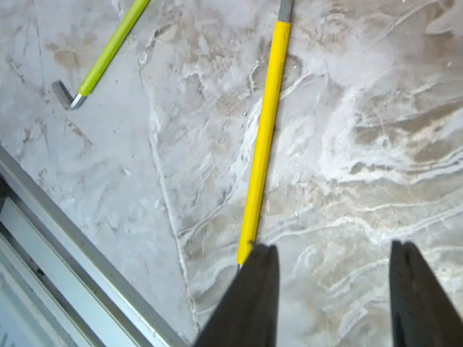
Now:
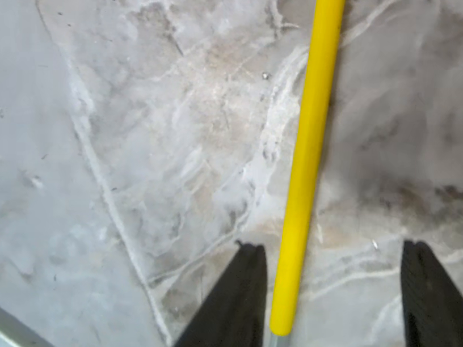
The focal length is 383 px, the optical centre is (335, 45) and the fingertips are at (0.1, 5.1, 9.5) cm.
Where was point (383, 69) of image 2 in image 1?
[301, 111]
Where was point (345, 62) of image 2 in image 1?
[282, 107]
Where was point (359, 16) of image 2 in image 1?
[290, 83]
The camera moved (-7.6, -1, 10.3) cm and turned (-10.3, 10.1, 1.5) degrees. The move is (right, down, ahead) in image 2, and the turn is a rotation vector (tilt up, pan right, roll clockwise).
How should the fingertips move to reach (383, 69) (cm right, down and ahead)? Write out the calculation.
In image 1: (301, 111)
Lens distortion: small
Without the rotation = (301, 111) rotated by (10.3, -10.1, -1.5) degrees = (233, 44)
Parallax in x = 233 − 383 = -150 px
Pixels from centre = 233 − 335 = -102 px
Depth = (focal length × move right − pixels from centre × move ahead) ÷ parallax = (383 × (-7.6) − (-102) × 10.3) ÷ (-150) = (-2910.8 − (-1050.6)) ÷ (-150) = -1860.2 ÷ (-150) = 12.4 cm
Right of the camera = (x − centre x) × depth ÷ focal length = (383 − 335) × 12.4 ÷ 383 = 1.6 cm
Down from the camera = (y − centre y) × depth ÷ focal length = (69 − 45) × 12.4 ÷ 383 = 0.8 cm
Offset = (right, down, depth) − fingertips = (1.6, 0.8, 12.4) − (0.1, 5.1, 9.5) = (1.5, -4.3, 2.9) cm
If I closed now, would that point be between the fingertips? no
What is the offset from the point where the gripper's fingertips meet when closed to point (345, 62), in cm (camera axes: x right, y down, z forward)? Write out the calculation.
In image 1: (282, 107)
Lens distortion: small
Without the rotation = (282, 107) rotated by (10.3, -10.1, -1.5) degrees = (213, 41)
Parallax in x = 213 − 345 = -132 px
Pixels from centre = 213 − 335 = -122 px
Depth = (focal length × move right − pixels from centre × move ahead) ÷ parallax = (383 × (-7.6) − (-122) × 10.3) ÷ (-132) = (-2910.8 − (-1256.6)) ÷ (-132) = -1654.2 ÷ (-132) = 12.5 cm
Right of the camera = (x − centre x) × depth ÷ focal length = (345 − 335) × 12.5 ÷ 383 = 0.3 cm
Down from the camera = (y − centre y) × depth ÷ focal length = (62 − 45) × 12.5 ÷ 383 = 0.6 cm
Offset = (right, down, depth) − fingertips = (0.3, 0.6, 12.5) − (0.1, 5.1, 9.5) = (0.2, -4.5, 3.0) cm
If I closed now, would that point be between the fingertips? no
